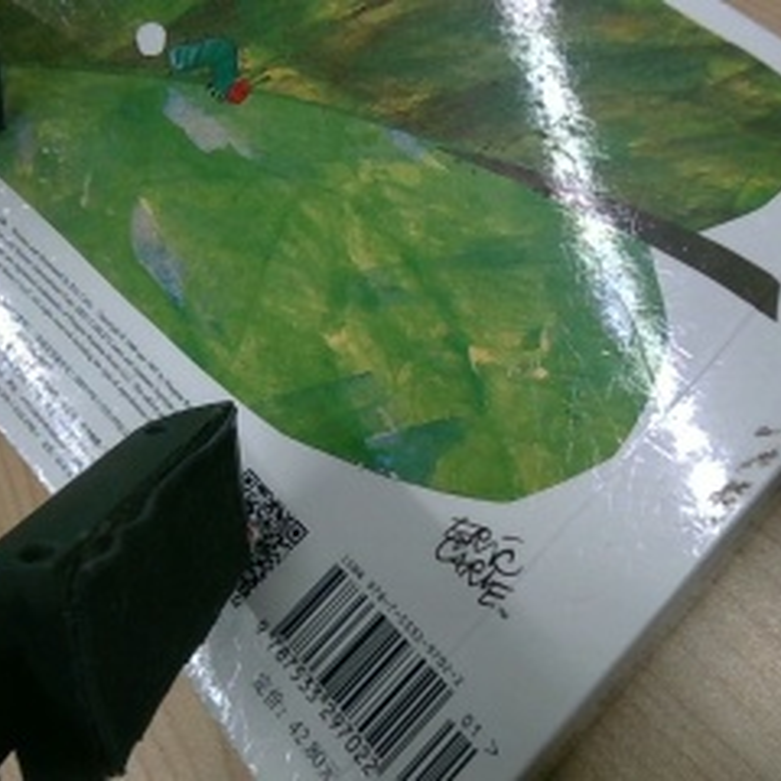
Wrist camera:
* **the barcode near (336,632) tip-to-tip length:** 0.8 in.
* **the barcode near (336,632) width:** 0.4 in.
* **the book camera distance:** 3.7 in.
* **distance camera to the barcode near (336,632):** 3.2 in.
